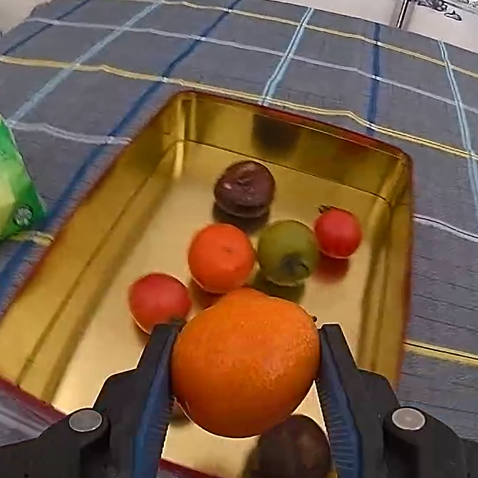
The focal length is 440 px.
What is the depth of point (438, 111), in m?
0.437
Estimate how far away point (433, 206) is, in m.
0.330
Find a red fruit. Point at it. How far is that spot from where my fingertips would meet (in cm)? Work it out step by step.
Where the fingertips would meet: pixel (246, 339), depth ≈ 13.1 cm
Red fruit: pixel (159, 297), depth ≈ 21.6 cm
Ahead = object depth - fingertip depth = 21.6 - 13.1 = 8.5 cm
Right of the fingertips ≈ -4.4 cm
Down from the fingertips ≈ 0.2 cm
Straight-line distance = sqrt(ahead^2 + right^2 + down^2) = sqrt(8.5^2 + (-4.4)^2 + 0.2^2) = 9.6 cm
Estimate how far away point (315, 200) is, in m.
0.317
